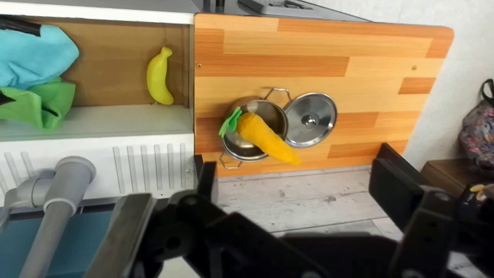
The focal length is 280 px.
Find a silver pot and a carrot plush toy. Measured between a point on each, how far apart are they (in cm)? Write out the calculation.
Silver pot: at (239, 146), depth ≈ 43.5 cm
Carrot plush toy: at (268, 139), depth ≈ 41.2 cm
Difference across the image ≈ 4.5 cm
Depth difference = 43.5 − 41.2 = 2.3 cm
Distance = √(difference across the image² + depth difference²) = √(4.5² + 2.3²) = 5.1 cm
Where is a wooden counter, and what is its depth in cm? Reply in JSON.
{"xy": [270, 65], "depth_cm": 40.0}
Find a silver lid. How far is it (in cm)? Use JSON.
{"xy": [310, 119], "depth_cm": 45.5}
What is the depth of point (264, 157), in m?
0.451
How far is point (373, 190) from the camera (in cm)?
15.8
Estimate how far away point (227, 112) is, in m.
0.415
